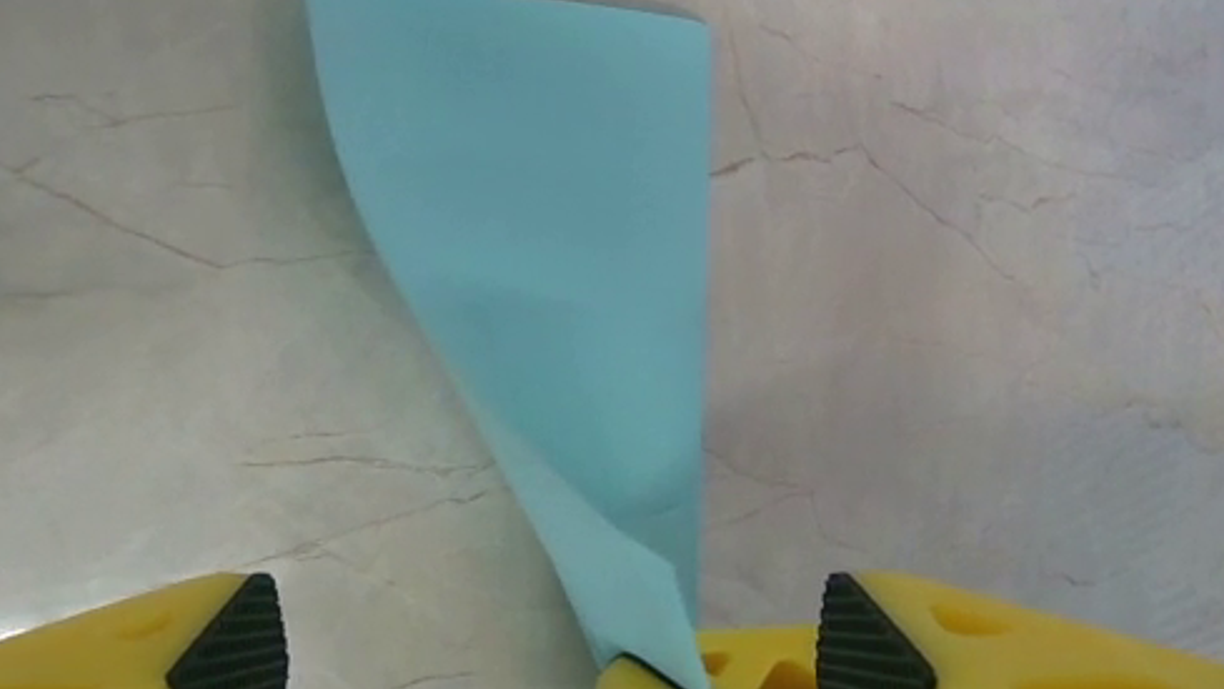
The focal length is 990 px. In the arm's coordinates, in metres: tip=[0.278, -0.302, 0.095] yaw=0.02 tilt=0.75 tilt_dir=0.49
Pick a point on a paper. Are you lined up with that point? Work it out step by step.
Paper: at (519, 136)
Spot straight below the gripper: (228, 427)
Gap right in the image ≈ 0.055 m
Gap up in the image ≈ 0.044 m
Image right, in the arm's axes = (cos(yaw), sin(yaw)) = (cos(0.02), sin(0.02)) = (1.000, 0.020)
Image up, in the arm's axes = (-sin(yaw), cos(yaw)) = (-0.020, 1.000)
Move = gap right × image right + gap up × image up = 0.055 × (1.000, 0.020) + 0.044 × (-0.020, 1.000) = (0.054, 0.045) m
New position = tip + move = (0.278, -0.302) + (0.054, 0.045) = (0.332, -0.257) m
Distance to move = √(0.054² + 0.045²) = 0.070 m
Lined up (within 0.02 m)? 0.070 ≥ 0.02, so no
